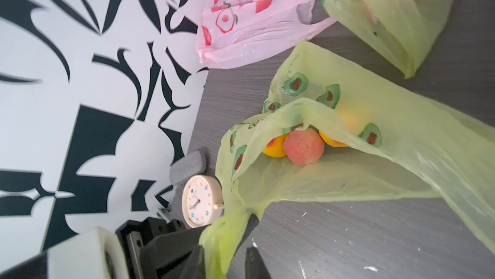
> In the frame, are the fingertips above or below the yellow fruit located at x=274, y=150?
below
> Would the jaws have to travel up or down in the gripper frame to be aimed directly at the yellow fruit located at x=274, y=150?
down
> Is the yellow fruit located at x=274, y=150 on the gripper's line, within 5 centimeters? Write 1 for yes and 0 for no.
0
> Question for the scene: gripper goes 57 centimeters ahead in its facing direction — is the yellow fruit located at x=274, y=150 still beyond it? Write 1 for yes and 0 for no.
0
